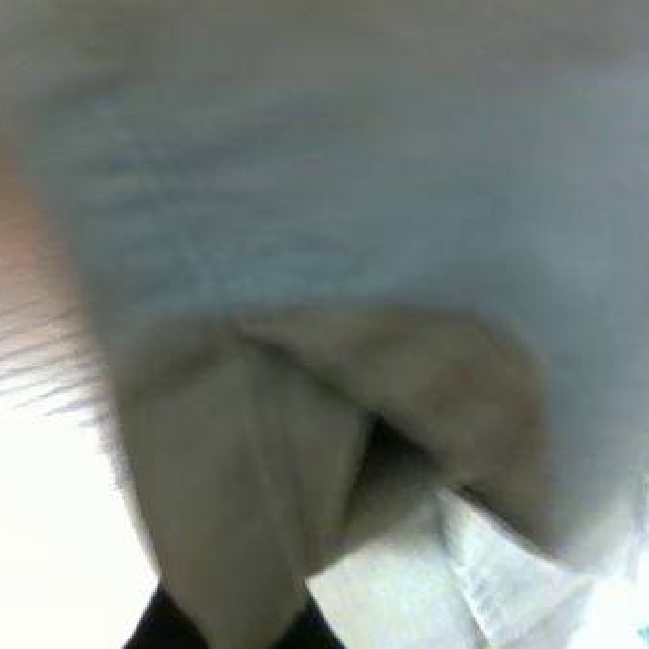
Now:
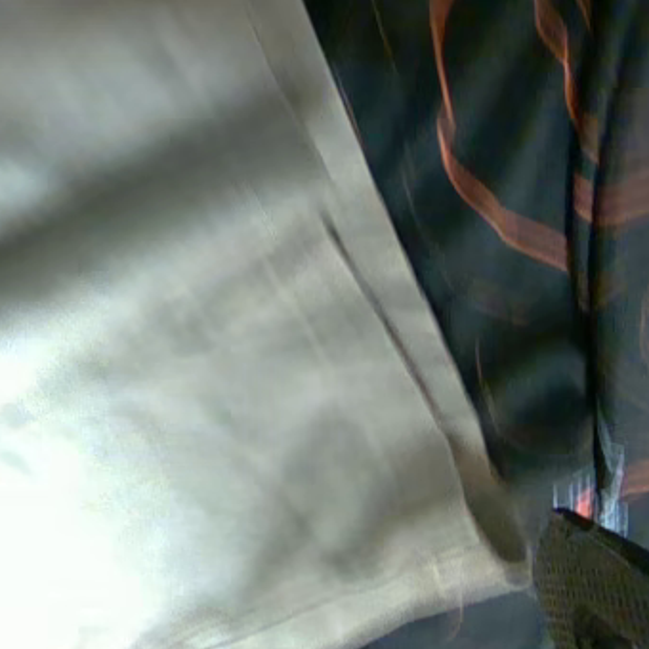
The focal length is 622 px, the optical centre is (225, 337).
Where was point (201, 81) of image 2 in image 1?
out of view
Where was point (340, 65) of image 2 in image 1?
out of view
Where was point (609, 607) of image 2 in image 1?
on the gripper
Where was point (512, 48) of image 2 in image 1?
out of view
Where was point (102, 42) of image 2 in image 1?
out of view
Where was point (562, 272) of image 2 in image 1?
out of view
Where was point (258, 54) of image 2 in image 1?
out of view
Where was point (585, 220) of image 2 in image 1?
out of view
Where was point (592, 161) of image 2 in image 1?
out of view
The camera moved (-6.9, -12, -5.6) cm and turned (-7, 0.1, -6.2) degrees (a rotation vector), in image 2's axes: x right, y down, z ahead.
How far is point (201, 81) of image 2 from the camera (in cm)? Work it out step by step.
In image 1: out of view, so can't triangulate
Depth by eye ≈ 15.6 cm
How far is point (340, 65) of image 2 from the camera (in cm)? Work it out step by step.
In image 1: out of view, so can't triangulate
Depth by eye ≈ 15.3 cm
